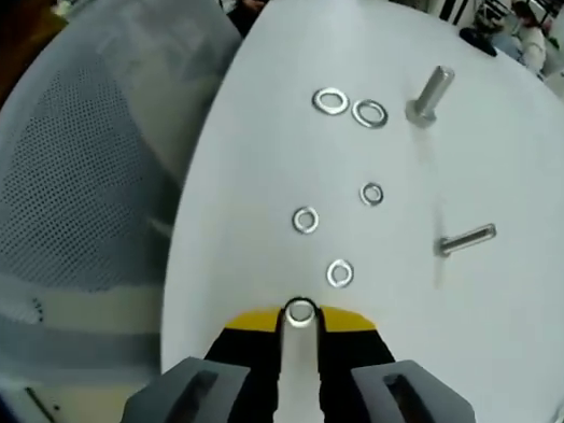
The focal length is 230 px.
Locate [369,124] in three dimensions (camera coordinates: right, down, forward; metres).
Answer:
(0.079, -0.079, 0.185)

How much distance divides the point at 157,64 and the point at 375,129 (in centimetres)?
22.8

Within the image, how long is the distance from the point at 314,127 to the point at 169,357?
0.23m

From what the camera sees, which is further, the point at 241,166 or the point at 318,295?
the point at 241,166

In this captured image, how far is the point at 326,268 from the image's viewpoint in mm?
150

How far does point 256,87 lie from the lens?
0.21 m

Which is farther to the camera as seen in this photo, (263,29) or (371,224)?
(263,29)

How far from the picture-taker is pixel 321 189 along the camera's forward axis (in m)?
0.17

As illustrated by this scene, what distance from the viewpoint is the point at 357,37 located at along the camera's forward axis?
0.783 feet

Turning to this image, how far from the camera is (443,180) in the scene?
164 millimetres

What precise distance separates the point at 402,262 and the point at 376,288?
28 millimetres

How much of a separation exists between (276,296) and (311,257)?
36 mm

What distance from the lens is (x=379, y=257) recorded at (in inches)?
5.89

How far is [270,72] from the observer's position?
0.22m

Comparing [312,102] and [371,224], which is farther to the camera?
[312,102]

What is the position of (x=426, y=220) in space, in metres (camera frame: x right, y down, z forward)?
(0.114, 0.007, 0.155)

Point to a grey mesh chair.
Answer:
(81, 161)

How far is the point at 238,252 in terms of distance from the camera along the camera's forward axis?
0.518 ft
